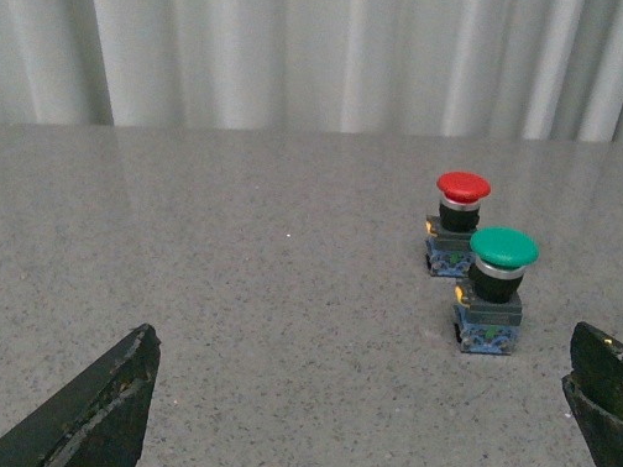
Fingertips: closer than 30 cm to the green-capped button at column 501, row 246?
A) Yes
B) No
A
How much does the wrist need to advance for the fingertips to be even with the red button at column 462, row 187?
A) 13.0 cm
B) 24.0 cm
B
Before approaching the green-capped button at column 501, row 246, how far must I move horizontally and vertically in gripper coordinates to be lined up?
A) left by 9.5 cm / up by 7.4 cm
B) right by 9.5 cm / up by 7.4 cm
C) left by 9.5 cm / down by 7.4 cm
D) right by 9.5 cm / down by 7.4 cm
D
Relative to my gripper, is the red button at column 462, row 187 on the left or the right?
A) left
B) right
B
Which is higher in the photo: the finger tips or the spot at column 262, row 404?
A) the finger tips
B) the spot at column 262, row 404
A
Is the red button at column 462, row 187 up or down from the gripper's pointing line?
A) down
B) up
A
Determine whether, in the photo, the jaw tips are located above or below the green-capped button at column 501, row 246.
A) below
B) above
A
